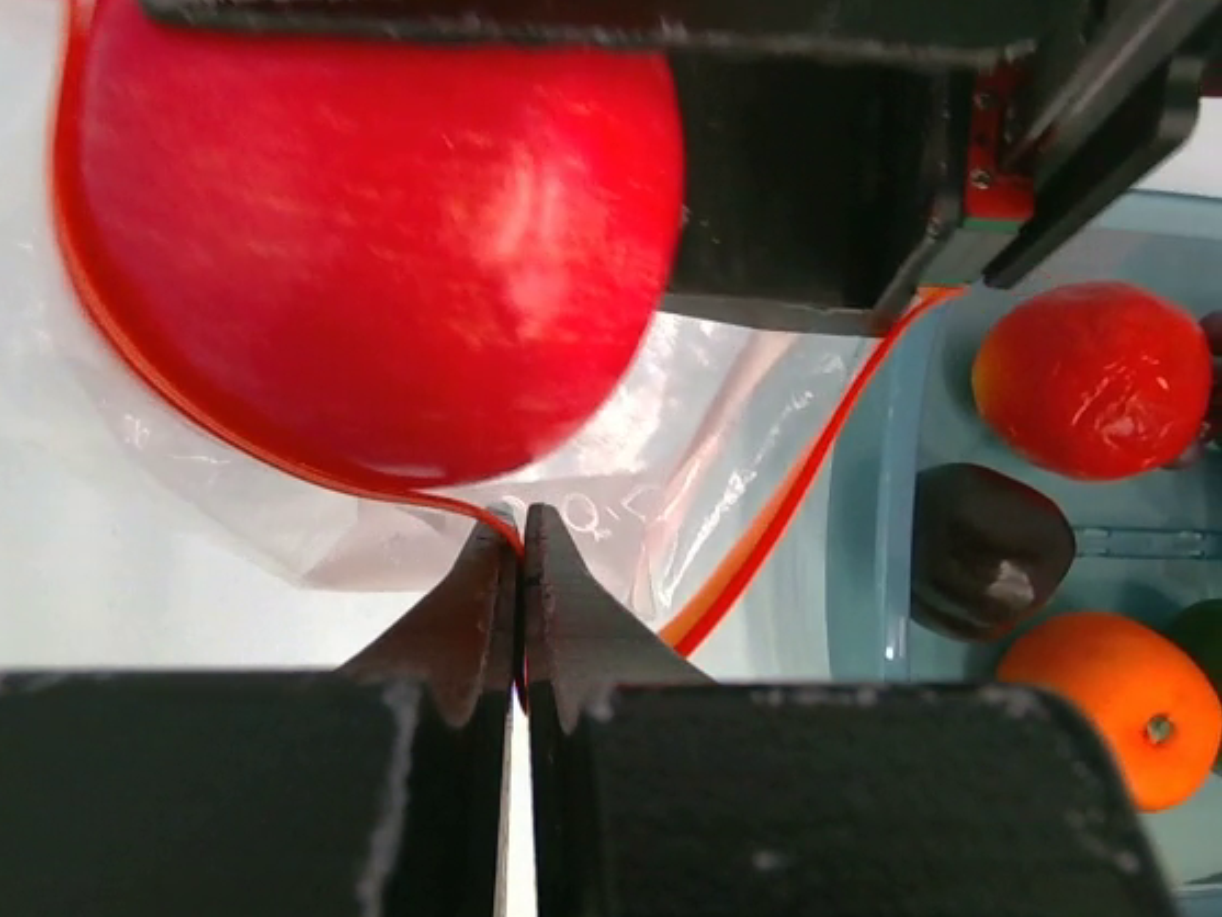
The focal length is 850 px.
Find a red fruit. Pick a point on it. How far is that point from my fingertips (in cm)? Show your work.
Where the fingertips would meet: pixel (534, 524), depth ≈ 14.9 cm
Red fruit: pixel (1091, 376), depth ≈ 29.8 cm
Forward = object depth − fingertip depth = 29.8 − 14.9 = 14.9 cm
Right of the fingertips ≈ 19.6 cm
Down from the fingertips ≈ -3.5 cm
Straight-line distance = √(forward² + right² + down²) = √(14.9² + 19.6² + (-3.5)²) = 24.9 cm
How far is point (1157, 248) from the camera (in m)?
0.364
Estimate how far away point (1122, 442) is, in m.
0.301
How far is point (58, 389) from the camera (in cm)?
26.7
